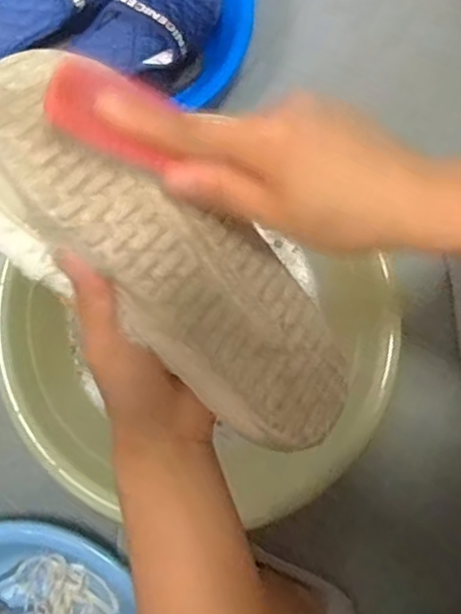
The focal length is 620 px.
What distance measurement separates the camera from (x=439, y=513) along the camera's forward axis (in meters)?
0.782

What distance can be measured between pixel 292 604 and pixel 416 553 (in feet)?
0.494

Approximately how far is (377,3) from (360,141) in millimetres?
654

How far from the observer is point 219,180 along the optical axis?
29.0 centimetres

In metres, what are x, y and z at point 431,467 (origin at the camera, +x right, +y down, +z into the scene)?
(0.220, 0.163, 0.785)

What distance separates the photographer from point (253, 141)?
0.929 ft

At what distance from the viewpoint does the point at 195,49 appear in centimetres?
77.4

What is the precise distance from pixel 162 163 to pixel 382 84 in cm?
64.6

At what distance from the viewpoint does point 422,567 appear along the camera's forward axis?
782 millimetres

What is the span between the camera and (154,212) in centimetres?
31.0

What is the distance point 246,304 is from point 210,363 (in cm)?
3.7

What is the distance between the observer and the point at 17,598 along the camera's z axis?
75.9 cm

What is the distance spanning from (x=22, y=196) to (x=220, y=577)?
0.668 ft

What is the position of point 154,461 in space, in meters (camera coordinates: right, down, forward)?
(-0.040, 0.072, 0.336)

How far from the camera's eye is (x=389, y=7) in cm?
82.0

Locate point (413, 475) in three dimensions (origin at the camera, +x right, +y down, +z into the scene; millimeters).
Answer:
(200, 172, 787)

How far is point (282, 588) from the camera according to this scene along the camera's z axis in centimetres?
74.2
